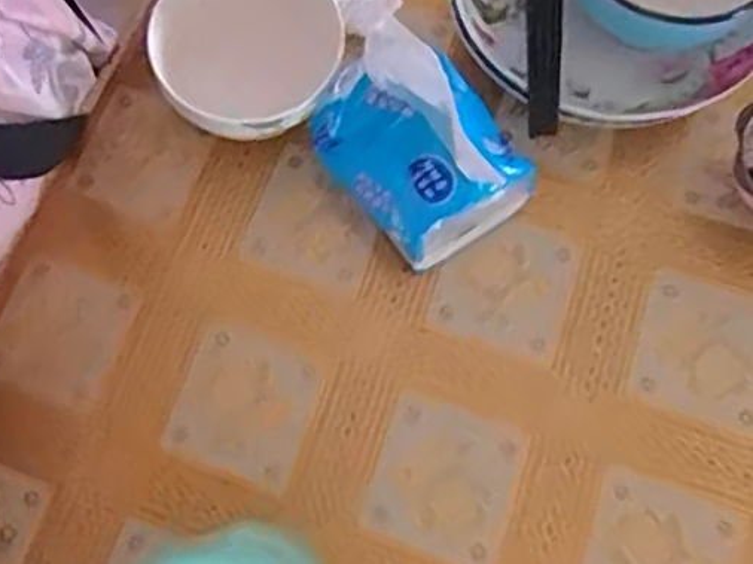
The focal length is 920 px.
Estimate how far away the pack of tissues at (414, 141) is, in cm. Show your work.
Endpoints: (348, 63), (484, 233)
True size ≈ 12.5 cm
Size in pixels = √((484 - 348)² + (233 - 63)²) = 218 px
Distance from the camera = focal length × true size / size in pixels = 920 × 12.5 / 218 = 52.8 cm
